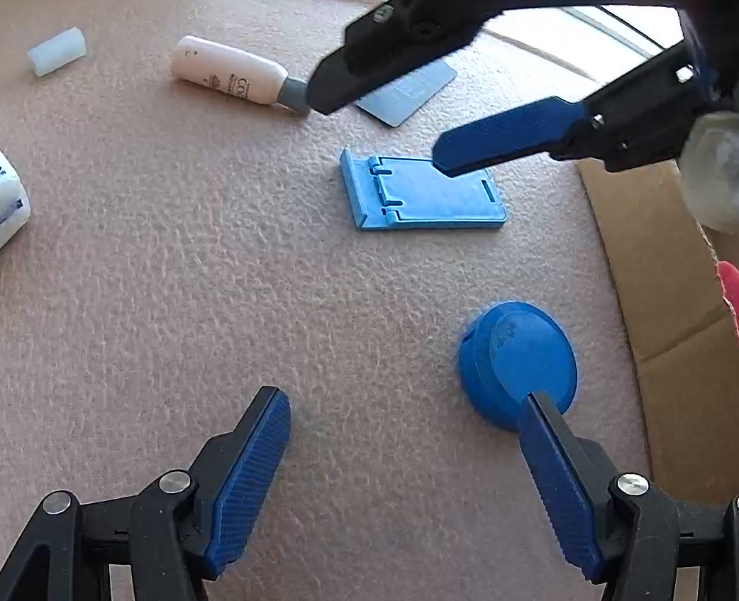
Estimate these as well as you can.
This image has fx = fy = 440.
Comparing the pink bottle @ (236, 74) and the spot at (384, 517), the smaller distance from the camera belongs to the spot at (384, 517).
Depth-wise, of the spot at (469, 238) and the spot at (474, 140), the nearer is the spot at (474, 140).
Relative to the camera, the spot at (40, 184) sits at a depth of 135 mm.
